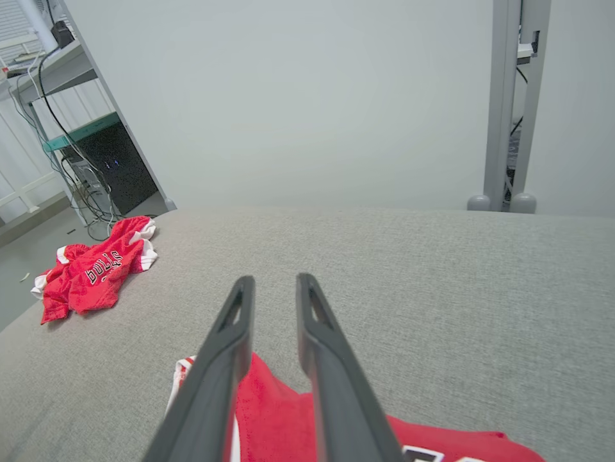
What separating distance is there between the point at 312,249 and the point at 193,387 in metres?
0.318

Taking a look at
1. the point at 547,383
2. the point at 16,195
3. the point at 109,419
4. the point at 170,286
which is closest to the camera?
the point at 547,383

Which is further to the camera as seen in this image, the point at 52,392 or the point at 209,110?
the point at 209,110

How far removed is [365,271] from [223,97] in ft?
2.055

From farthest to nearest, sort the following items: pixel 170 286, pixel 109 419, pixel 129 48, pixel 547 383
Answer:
pixel 129 48, pixel 170 286, pixel 109 419, pixel 547 383

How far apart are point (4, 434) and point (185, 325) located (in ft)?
0.671

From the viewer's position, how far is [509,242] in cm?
32.2

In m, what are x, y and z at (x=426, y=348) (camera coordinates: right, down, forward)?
(0.086, 0.085, 0.232)

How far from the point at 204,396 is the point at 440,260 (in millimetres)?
295

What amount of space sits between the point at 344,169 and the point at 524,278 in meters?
0.498

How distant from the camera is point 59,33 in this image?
1127 millimetres

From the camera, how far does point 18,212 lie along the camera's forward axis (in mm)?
1918

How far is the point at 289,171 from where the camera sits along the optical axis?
0.800 metres

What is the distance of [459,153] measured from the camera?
2.015 ft

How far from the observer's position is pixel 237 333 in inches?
2.93

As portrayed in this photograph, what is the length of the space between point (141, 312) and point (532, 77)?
0.645 m

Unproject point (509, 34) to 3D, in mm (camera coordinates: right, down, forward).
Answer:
(290, -283, 498)

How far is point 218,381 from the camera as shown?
6.3cm

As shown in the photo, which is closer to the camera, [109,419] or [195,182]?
[109,419]

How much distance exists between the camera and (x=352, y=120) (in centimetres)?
66.2

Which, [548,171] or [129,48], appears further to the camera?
[129,48]

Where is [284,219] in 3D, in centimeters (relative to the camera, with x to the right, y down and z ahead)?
(-3.6, -1.7, 48.0)

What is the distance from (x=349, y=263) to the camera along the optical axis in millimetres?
336
